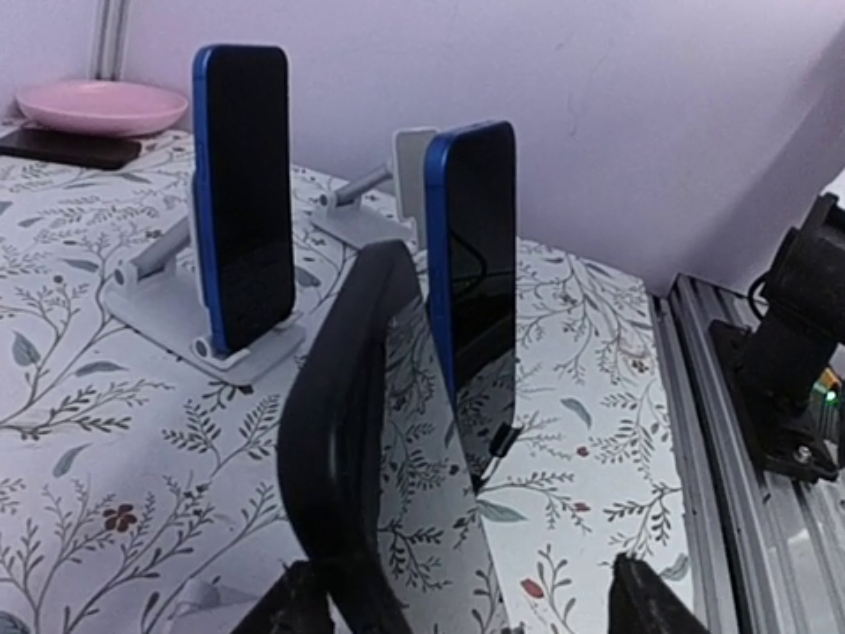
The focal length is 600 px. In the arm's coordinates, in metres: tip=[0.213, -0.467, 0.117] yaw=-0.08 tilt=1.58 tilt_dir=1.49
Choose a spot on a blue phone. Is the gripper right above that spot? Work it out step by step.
Blue phone: at (470, 161)
Going straight down, the gripper lands at: (460, 607)
Offset right in the image ≈ -0.010 m
Offset up in the image ≈ 0.137 m
Image right, in the arm's axes = (cos(yaw), sin(yaw)) = (cos(-0.08), sin(-0.08)) = (0.997, -0.080)
Image up, in the arm's axes = (-sin(yaw), cos(yaw)) = (0.080, 0.997)
Move = offset right × image right + offset up × image up = -0.010 × (0.997, -0.080) + 0.137 × (0.080, 0.997) = (0.001, 0.137) m
New position = tip + move = (0.213, -0.467) + (0.001, 0.137) = (0.214, -0.330) m
Distance to move = √(0.001² + 0.137²) = 0.137 m
Lined up (within 0.02 m)? 0.137 ≥ 0.02, so no
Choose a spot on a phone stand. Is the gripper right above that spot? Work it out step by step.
Phone stand: at (341, 214)
Going straight down, the gripper lands at: (460, 607)
Offset right in the image ≈ -0.085 m
Offset up in the image ≈ 0.406 m
Image right, in the arm's axes = (cos(yaw), sin(yaw)) = (cos(-0.08), sin(-0.08)) = (0.997, -0.080)
Image up, in the arm's axes = (-sin(yaw), cos(yaw)) = (0.080, 0.997)
Move = offset right × image right + offset up × image up = -0.085 × (0.997, -0.080) + 0.406 × (0.080, 0.997) = (-0.052, 0.412) m
New position = tip + move = (0.213, -0.467) + (-0.052, 0.412) = (0.161, -0.055) m
Distance to move = √((-0.052)² + 0.412²) = 0.415 m
Lined up (within 0.02 m)? 0.415 ≥ 0.02, so no
